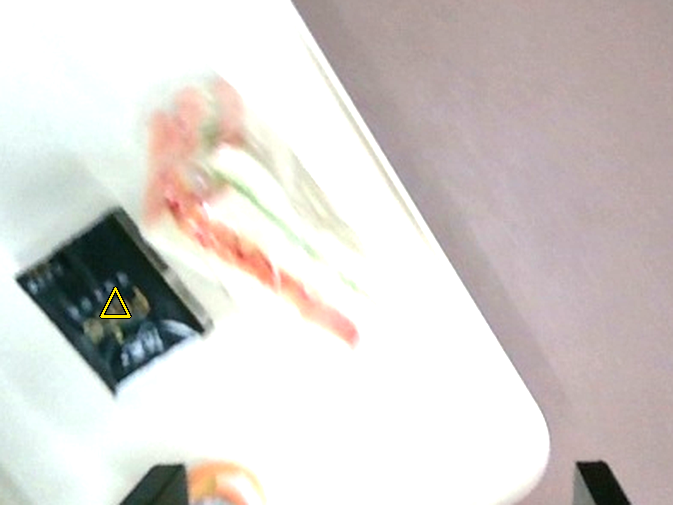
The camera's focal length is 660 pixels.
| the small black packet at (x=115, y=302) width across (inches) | 2 |
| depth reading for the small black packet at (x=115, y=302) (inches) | 12 |
